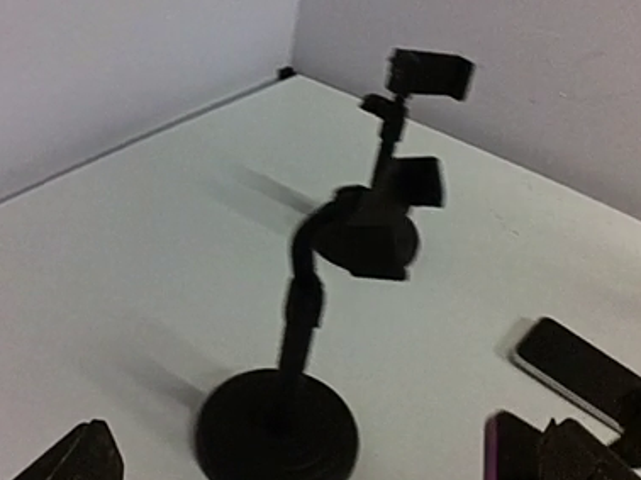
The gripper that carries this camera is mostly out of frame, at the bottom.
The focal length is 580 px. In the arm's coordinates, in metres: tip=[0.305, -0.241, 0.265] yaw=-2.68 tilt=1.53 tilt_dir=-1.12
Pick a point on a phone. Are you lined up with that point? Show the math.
Phone: pixel (555, 355)
Spot straight below the gripper: below the image
Error right in the image ≈ 0.242 m
Error up in the image ≈ 0.278 m
Image right, in the arm's axes = (cos(yaw), sin(yaw)) = (cos(-2.68), sin(-2.68)) = (-0.895, -0.445)
Image up, in the arm's axes = (-sin(yaw), cos(yaw)) = (0.445, -0.895)
Move = error right × image right + error up × image up = 0.242 × (-0.895, -0.445) + 0.278 × (0.445, -0.895) = (-0.093, -0.357) m
Goal = tip + move = (0.305, -0.241) + (-0.093, -0.357) = (0.212, -0.598) m
Length of the move = √((-0.093)² + (-0.357)²) = 0.369 m
Lined up (within 0.02 m)? 0.369 ≥ 0.02, so no
